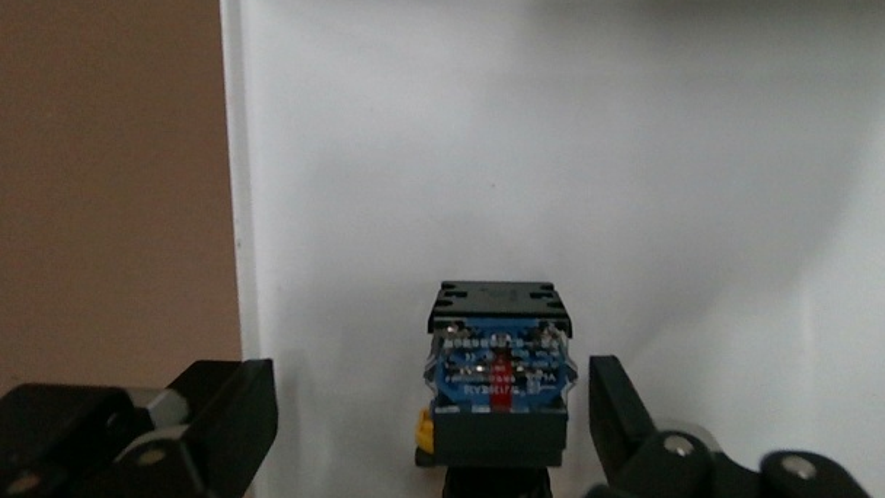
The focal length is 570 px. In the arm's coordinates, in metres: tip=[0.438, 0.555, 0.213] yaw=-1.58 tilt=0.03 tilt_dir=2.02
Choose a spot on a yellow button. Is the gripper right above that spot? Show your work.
Yellow button: at (425, 431)
Where the gripper would land: (431, 370)
Gap right in the picture ≈ -0.001 m
Gap up in the picture ≈ -0.012 m
Picture right, in the arm's axes = (cos(yaw), sin(yaw)) = (cos(-1.58), sin(-1.58)) = (-0.009, -1.000)
Picture up, in the arm's axes = (-sin(yaw), cos(yaw)) = (1.000, -0.009)
Move = gap right × picture right + gap up × picture up = -0.001 × (-0.009, -1.000) + (-0.012) × (1.000, -0.009) = (-0.012, 0.001) m
New position = tip + move = (0.438, 0.555) + (-0.012, 0.001) = (0.426, 0.556) m
Distance to move = √((-0.012)² + 0.001²) = 0.012 m
Lined up (within 0.02 m)? 0.012 < 0.02, so yes
